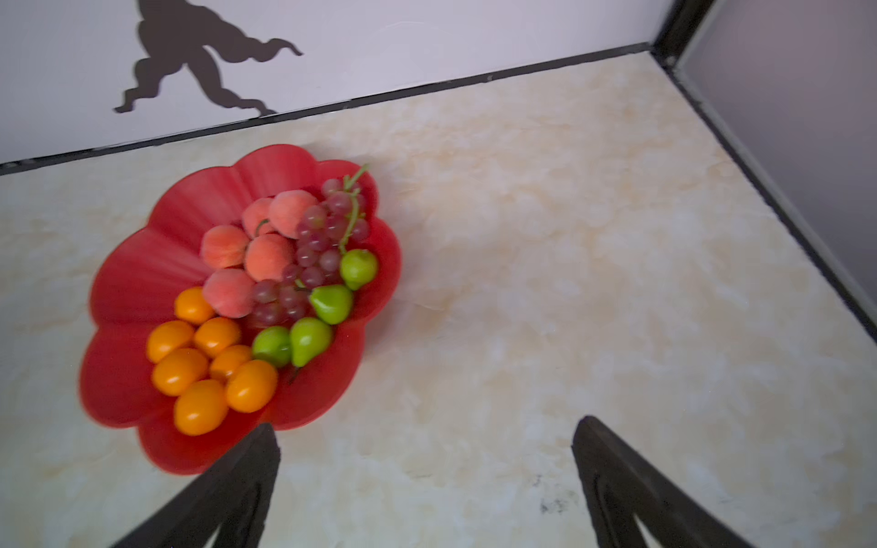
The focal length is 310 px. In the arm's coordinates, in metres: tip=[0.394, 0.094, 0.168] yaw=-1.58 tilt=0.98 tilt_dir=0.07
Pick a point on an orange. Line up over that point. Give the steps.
Orange: at (199, 406)
Where the gripper would land: (448, 441)
Error right in the picture ≈ -0.164 m
Error up in the picture ≈ 0.019 m
Picture right, in the arm's axes = (cos(yaw), sin(yaw)) = (cos(-1.58), sin(-1.58)) = (-0.009, -1.000)
Picture up, in the arm's axes = (-sin(yaw), cos(yaw)) = (1.000, -0.009)
Move = error right × picture right + error up × picture up = -0.164 × (-0.009, -1.000) + 0.019 × (1.000, -0.009) = (0.020, 0.164) m
Goal = tip + move = (0.394, 0.094) + (0.020, 0.164) = (0.414, 0.258) m
Length of the move = √(0.020² + 0.164²) = 0.165 m
Already lined up (within 0.02 m)? 0.165 ≥ 0.02, so no
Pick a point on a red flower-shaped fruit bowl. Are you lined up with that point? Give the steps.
Red flower-shaped fruit bowl: at (156, 265)
Where the gripper would land: (448, 441)
Error right in the picture ≈ -0.258 m
Error up in the picture ≈ 0.133 m
Picture right, in the arm's axes = (cos(yaw), sin(yaw)) = (cos(-1.58), sin(-1.58)) = (-0.009, -1.000)
Picture up, in the arm's axes = (-sin(yaw), cos(yaw)) = (1.000, -0.009)
Move = error right × picture right + error up × picture up = -0.258 × (-0.009, -1.000) + 0.133 × (1.000, -0.009) = (0.135, 0.257) m
Goal = tip + move = (0.394, 0.094) + (0.135, 0.257) = (0.529, 0.351) m
Length of the move = √(0.135² + 0.257²) = 0.290 m
Lined up (within 0.02 m)? 0.290 ≥ 0.02, so no
